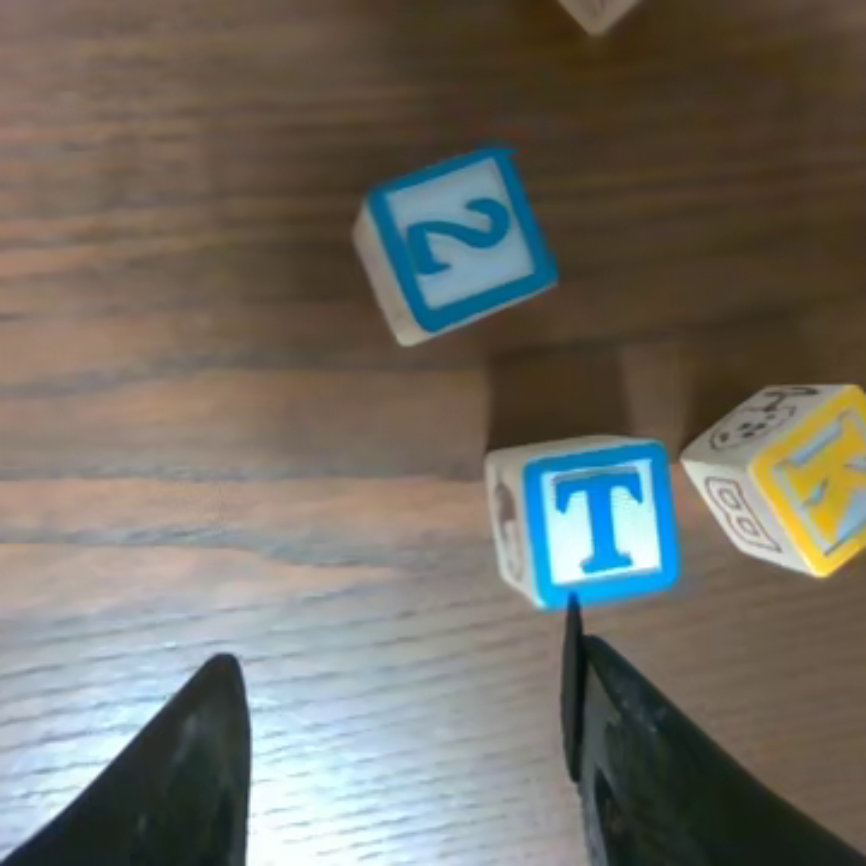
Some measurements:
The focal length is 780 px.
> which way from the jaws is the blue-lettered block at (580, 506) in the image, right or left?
Right
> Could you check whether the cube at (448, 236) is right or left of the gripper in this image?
Right
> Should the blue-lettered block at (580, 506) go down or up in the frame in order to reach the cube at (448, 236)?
Up
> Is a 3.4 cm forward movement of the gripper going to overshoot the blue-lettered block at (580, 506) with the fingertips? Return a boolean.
False
